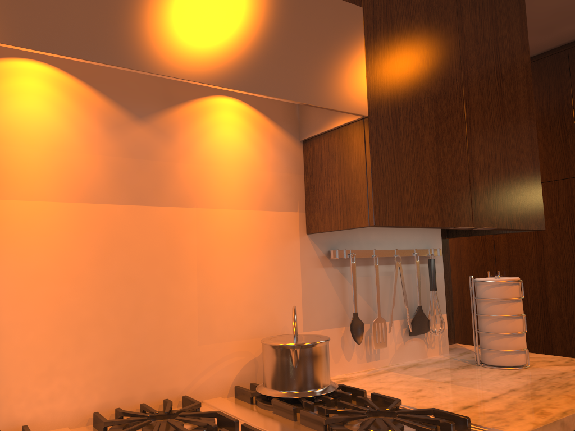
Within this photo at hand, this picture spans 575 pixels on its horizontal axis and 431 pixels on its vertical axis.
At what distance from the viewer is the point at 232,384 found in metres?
1.40

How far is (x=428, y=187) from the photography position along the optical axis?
4.92 feet

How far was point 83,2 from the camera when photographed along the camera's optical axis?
96 cm

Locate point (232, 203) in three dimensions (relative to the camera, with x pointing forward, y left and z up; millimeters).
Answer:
(1456, 162, 35)

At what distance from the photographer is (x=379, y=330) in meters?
1.68

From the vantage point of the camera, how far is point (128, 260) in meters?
1.27

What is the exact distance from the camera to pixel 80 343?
3.87ft

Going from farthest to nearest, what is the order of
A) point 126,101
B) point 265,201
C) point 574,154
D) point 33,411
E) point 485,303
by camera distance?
point 574,154, point 485,303, point 265,201, point 126,101, point 33,411

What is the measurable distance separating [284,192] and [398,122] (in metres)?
0.40

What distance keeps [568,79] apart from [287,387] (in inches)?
109

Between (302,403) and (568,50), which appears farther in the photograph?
(568,50)

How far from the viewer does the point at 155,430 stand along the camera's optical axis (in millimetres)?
1023

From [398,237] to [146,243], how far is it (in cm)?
95

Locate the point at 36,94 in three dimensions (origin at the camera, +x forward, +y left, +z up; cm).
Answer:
(118, 60, 29)

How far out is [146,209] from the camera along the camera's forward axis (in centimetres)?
131

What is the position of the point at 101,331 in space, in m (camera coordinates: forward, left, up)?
(1.21, 0.45, -0.28)

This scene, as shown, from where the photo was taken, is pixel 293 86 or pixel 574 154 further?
pixel 574 154

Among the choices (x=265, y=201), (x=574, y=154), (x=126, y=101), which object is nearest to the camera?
(x=126, y=101)

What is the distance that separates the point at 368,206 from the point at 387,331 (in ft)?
1.95

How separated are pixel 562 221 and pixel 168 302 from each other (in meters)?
2.65

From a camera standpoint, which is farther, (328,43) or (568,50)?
(568,50)

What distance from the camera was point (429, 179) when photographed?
1505mm

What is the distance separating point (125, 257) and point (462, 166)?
1.06 m
